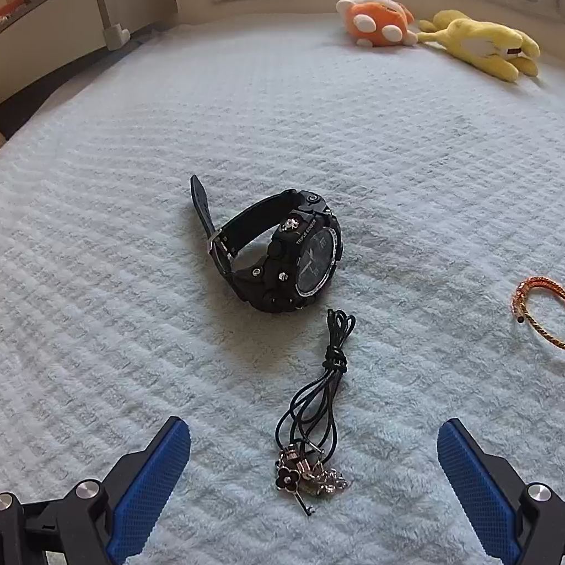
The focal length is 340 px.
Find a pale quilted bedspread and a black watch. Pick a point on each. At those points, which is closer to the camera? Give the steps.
Pale quilted bedspread: at (82, 317), depth ≈ 17.7 cm
Black watch: at (297, 264), depth ≈ 15.4 cm
Compare the depths: 15.4 < 17.7
Closer to the camera: black watch
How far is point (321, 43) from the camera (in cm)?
42.6
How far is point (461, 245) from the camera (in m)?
0.198
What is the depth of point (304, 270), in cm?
16.2
